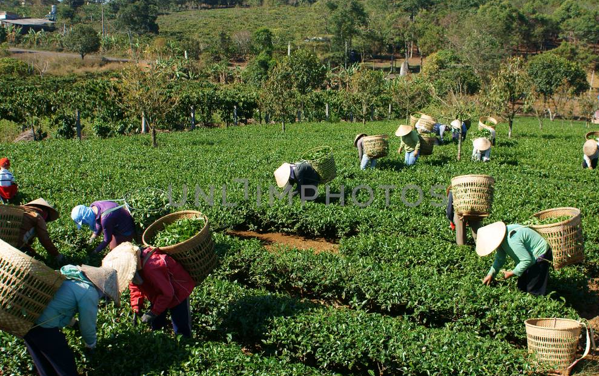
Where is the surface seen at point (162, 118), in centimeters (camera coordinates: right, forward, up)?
(-492, 2084, 248)

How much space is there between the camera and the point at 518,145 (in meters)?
20.2

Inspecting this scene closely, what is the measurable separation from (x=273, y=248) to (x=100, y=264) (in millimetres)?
2572

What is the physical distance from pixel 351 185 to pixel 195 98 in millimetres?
18623

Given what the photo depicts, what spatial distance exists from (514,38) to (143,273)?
65723 mm

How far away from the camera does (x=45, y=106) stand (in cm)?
2546

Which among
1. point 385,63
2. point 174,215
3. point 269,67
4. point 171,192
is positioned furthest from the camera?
point 385,63

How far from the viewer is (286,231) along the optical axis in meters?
10.8

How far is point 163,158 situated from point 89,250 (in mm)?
8267

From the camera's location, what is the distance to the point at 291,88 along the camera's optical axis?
27.3 meters

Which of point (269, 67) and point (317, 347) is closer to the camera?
point (317, 347)

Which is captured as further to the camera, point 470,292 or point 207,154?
point 207,154

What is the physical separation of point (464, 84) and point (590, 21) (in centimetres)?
3335

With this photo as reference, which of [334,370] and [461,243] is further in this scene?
[461,243]

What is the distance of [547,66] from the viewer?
145 ft

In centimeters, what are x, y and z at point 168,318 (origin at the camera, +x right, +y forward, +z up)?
(-152, 666, -151)

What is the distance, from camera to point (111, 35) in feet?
221

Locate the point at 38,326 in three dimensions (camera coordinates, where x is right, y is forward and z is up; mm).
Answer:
(-2271, 5037, -1202)

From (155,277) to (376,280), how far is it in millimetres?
2995

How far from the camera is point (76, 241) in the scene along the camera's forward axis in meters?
9.12

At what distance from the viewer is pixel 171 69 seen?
69.8 feet

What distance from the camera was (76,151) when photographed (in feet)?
59.3

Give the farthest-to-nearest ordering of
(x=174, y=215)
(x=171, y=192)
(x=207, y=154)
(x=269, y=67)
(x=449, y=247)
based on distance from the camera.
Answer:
(x=269, y=67) → (x=207, y=154) → (x=171, y=192) → (x=449, y=247) → (x=174, y=215)
